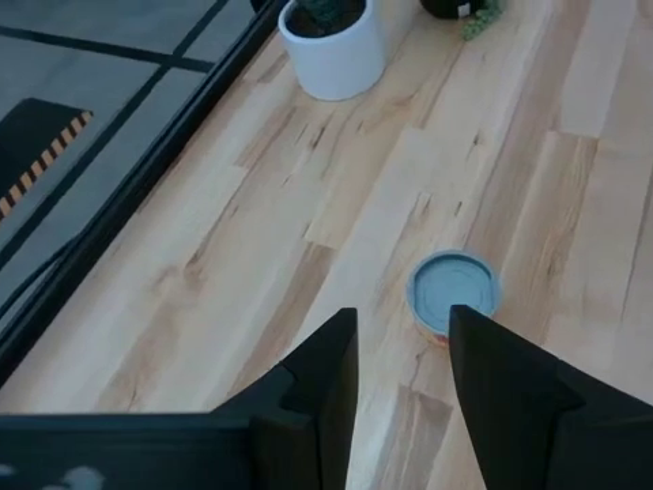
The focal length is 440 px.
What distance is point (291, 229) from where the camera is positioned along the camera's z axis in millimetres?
407

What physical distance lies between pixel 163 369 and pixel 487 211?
0.298 meters

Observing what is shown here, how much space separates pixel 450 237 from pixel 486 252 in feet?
0.103

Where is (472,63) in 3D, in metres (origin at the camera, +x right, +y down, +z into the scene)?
(0.155, -0.193, 0.457)

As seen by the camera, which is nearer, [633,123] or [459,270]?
[459,270]

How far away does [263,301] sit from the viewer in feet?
1.237

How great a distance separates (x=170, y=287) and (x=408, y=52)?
355mm

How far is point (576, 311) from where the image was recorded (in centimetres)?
30.4

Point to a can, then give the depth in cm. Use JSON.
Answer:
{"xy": [455, 289], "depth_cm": 30.8}

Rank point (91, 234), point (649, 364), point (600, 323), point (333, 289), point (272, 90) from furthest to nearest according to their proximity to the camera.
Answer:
point (272, 90)
point (91, 234)
point (333, 289)
point (600, 323)
point (649, 364)

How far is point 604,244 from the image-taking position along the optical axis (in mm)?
323

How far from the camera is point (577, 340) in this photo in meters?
0.294

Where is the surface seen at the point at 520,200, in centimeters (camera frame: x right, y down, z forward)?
(16.4, -3.7, 36.0)

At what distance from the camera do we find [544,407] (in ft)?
0.192

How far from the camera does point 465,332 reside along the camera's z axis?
8.8 centimetres

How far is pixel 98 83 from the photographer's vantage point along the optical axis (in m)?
2.215

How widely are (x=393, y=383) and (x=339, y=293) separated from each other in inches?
3.37

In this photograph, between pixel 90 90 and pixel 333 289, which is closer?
pixel 333 289
